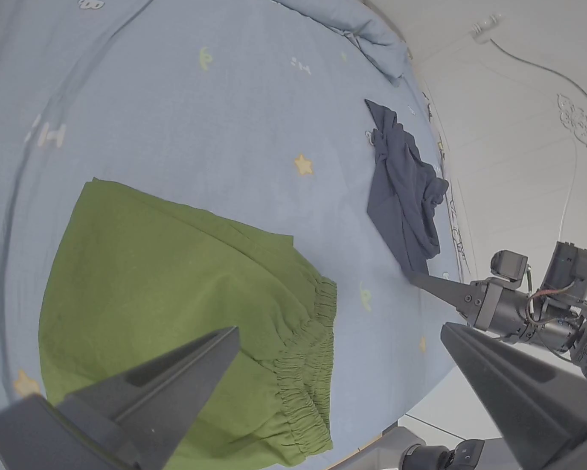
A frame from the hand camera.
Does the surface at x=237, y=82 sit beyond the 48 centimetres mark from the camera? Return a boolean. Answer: false
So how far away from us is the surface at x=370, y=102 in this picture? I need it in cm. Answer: 49.6 centimetres
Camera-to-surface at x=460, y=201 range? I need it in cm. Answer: 67.3 centimetres
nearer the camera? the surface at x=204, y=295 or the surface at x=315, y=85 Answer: the surface at x=204, y=295
